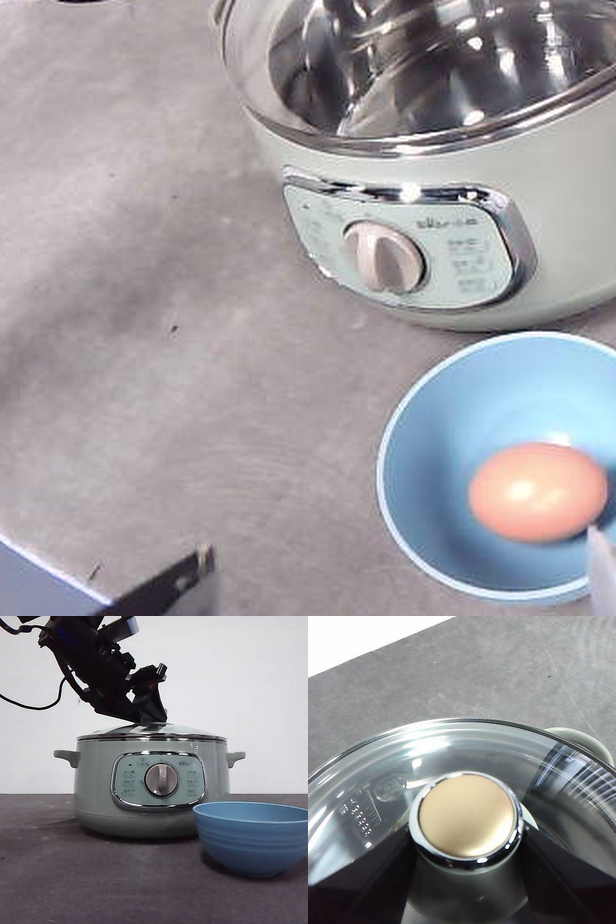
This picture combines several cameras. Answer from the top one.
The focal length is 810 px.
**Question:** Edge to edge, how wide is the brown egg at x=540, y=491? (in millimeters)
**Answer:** 58

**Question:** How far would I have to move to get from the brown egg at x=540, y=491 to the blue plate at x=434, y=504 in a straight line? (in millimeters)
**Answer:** 50

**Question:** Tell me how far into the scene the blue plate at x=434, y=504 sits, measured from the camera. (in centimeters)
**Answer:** 35.9

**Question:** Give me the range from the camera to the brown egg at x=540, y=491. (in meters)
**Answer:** 0.334

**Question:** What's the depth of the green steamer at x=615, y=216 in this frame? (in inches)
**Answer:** 13.8

